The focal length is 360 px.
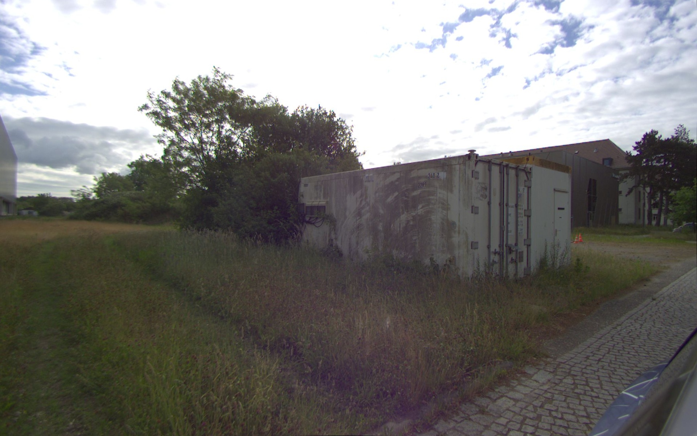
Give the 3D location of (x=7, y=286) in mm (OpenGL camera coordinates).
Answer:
(-5122, -1061, -5493)

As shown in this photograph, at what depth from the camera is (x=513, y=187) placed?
7.64 metres

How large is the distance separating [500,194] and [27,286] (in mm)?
8700

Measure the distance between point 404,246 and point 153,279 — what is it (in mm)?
5368

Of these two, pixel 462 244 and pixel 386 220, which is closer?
pixel 462 244

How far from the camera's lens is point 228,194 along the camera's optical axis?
11.3 m

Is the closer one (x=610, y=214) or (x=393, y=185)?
(x=393, y=185)

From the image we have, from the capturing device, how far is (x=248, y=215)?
1045 cm

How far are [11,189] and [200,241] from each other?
2411 inches

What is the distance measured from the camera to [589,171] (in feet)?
169

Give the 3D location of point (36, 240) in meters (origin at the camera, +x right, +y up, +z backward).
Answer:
(-10.56, -0.88, -12.38)

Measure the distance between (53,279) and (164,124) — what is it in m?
8.49

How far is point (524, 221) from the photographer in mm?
7939

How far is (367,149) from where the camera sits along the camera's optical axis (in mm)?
12375

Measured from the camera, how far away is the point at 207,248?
884 centimetres

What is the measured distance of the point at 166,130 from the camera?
16.0 meters

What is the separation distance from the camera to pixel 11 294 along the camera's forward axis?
5.08 metres

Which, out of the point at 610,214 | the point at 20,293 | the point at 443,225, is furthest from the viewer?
the point at 610,214

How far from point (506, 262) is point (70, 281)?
8158 millimetres

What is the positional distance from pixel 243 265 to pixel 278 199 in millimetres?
4373

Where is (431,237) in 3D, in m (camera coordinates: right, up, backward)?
(1.80, -0.47, -7.35)

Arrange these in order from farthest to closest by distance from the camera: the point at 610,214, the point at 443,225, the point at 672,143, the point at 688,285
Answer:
the point at 672,143
the point at 610,214
the point at 688,285
the point at 443,225

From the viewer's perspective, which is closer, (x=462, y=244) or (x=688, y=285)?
(x=462, y=244)
